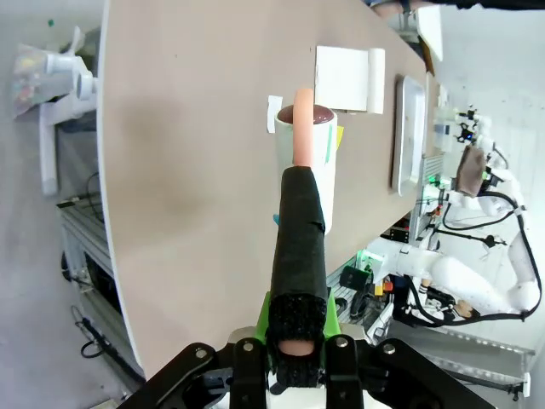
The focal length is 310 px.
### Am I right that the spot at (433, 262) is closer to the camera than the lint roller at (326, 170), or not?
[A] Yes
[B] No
[B] No

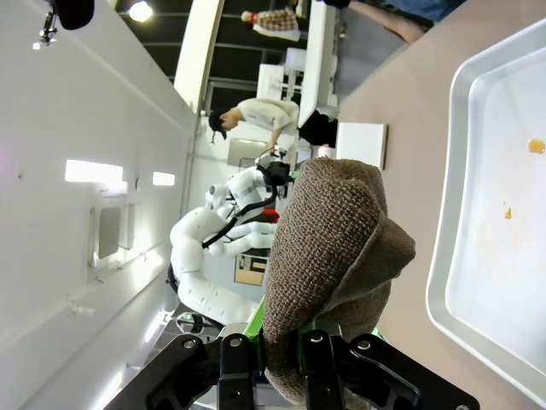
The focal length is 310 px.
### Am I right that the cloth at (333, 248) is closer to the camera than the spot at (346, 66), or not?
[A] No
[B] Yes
[B] Yes

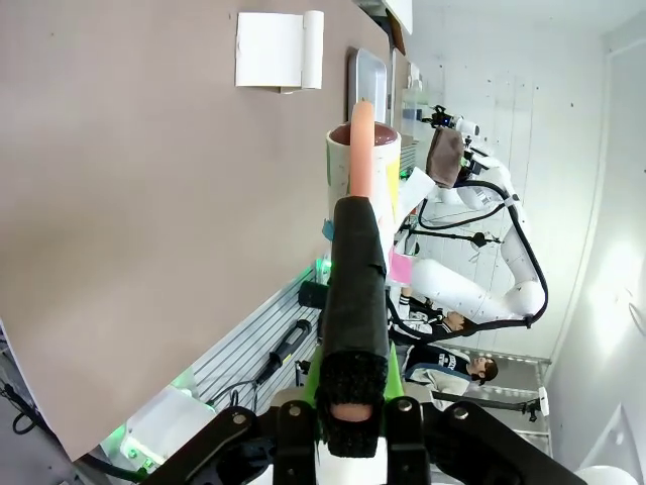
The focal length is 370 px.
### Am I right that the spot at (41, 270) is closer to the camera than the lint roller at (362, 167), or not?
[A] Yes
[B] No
[B] No

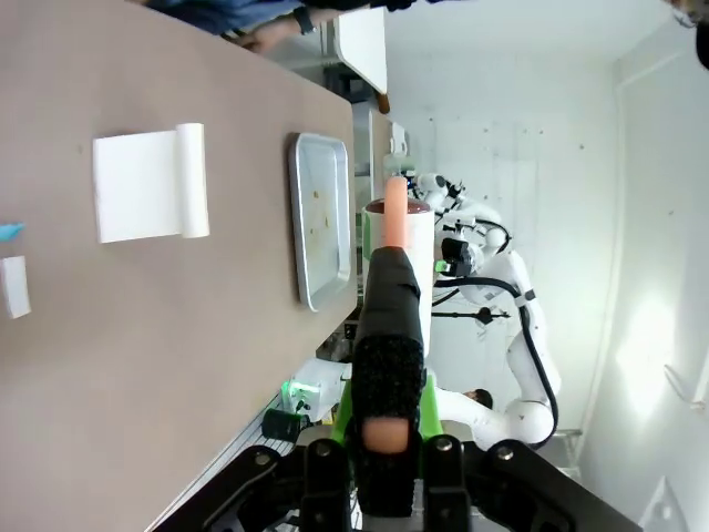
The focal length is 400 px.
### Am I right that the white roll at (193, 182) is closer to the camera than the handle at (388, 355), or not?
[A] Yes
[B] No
[B] No

